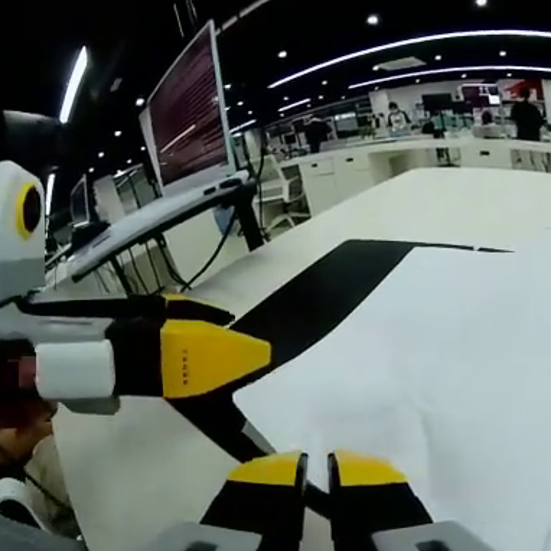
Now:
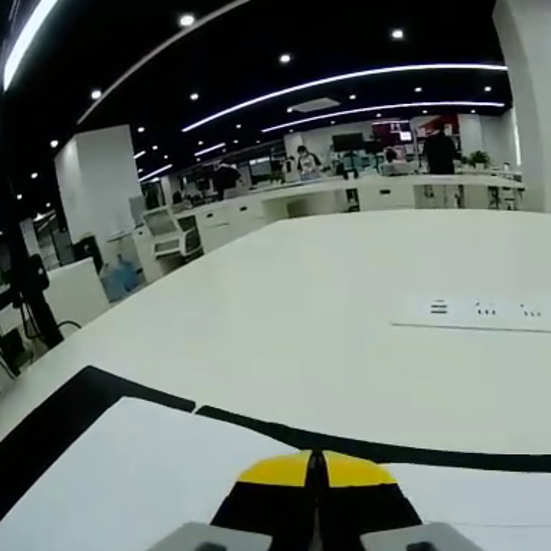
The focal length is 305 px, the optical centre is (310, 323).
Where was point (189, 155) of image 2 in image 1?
[274, 110]
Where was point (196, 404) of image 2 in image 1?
[475, 246]
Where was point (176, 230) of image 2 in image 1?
[279, 178]
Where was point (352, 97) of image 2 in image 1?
[438, 57]
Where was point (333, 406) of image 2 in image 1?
[543, 249]
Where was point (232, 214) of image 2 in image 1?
[338, 164]
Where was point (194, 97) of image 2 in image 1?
[282, 55]
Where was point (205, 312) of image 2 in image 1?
[428, 214]
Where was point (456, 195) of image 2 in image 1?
[543, 162]
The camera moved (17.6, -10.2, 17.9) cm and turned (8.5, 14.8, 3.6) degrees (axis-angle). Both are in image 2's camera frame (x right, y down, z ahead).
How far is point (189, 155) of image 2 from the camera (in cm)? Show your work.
In image 1: (274, 110)
Lens distortion: too large to triangulate
Depth by eye ~ 494.7 cm
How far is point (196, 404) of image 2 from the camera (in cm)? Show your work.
In image 1: (475, 246)
Lens distortion: too large to triangulate
Depth by eye ~ 18.5 cm
